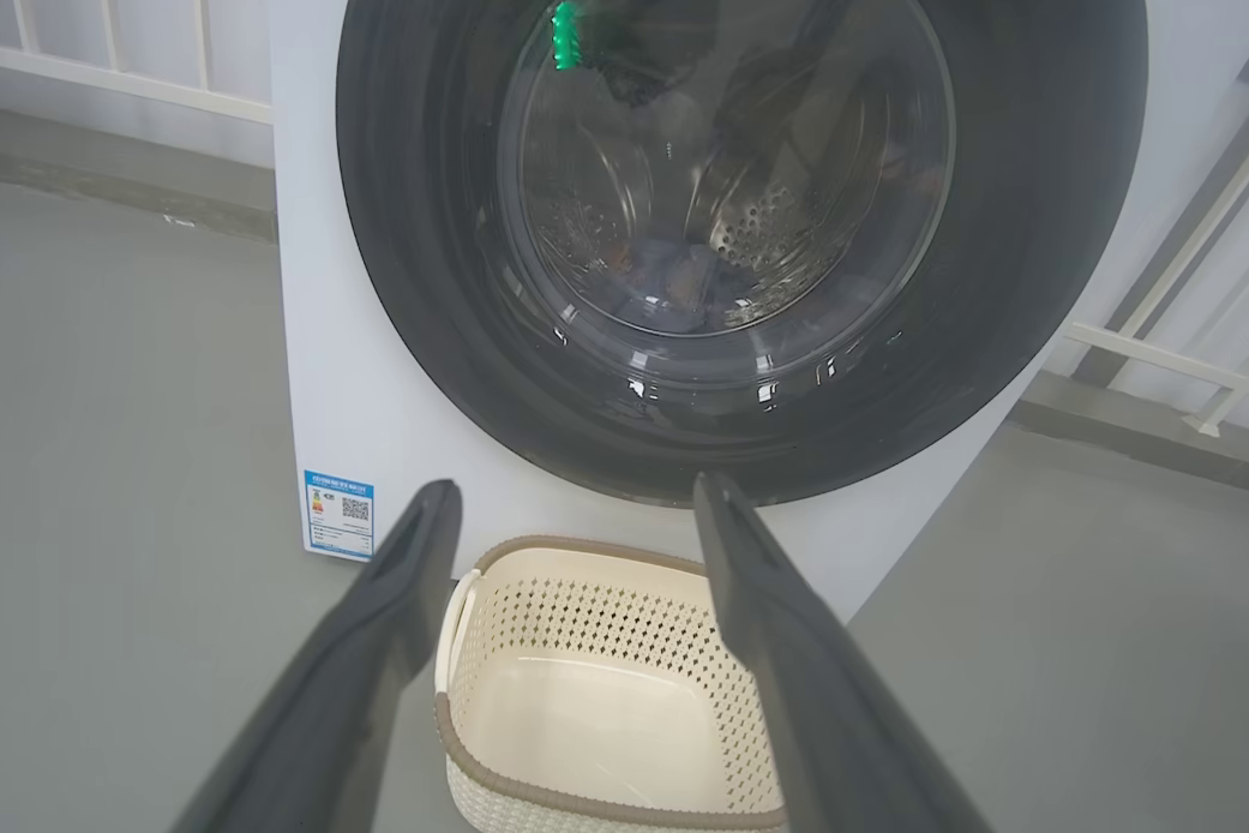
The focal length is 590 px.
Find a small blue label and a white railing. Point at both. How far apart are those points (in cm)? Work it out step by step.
Small blue label: pixel (341, 501), depth ≈ 53.7 cm
White railing: pixel (48, 69), depth ≈ 88.9 cm
Difference in the image plane ≈ 89.5 cm
Depth difference = 88.9 − 53.7 = 35.2 cm
Total distance = √(difference in the image plane² + depth difference²) = √(89.5² + 35.2²) = 96.2 cm
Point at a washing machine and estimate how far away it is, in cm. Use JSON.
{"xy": [709, 210], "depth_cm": 40.6}
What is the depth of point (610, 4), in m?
0.339
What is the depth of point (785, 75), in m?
0.356
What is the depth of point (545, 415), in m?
0.430
